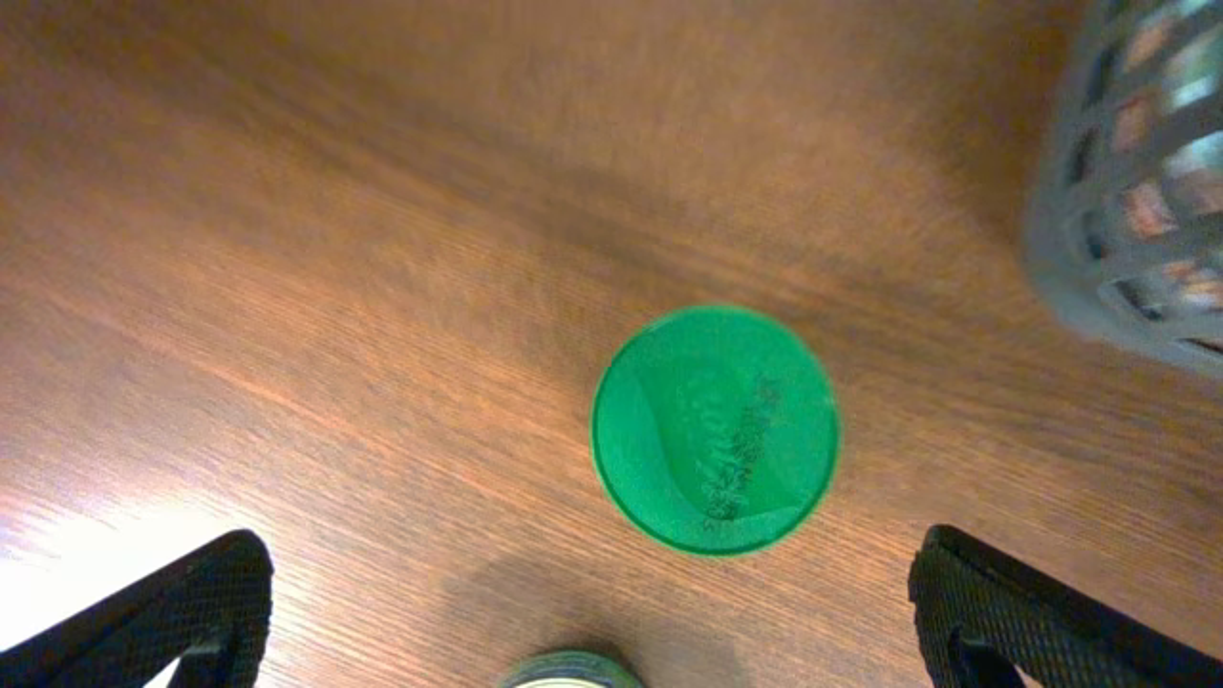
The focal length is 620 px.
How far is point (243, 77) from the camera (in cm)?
27.6
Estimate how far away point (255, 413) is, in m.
0.248
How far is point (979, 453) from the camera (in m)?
0.241
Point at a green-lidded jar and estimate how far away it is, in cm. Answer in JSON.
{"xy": [715, 436], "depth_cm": 16.0}
